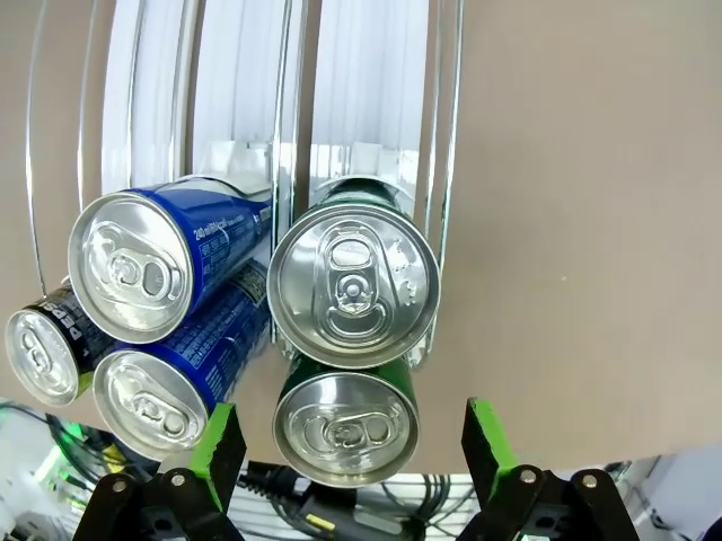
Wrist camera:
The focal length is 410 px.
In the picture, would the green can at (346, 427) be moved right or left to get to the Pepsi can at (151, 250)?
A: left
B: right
A
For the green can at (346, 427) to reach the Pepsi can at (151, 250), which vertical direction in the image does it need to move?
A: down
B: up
B
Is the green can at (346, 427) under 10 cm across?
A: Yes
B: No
A
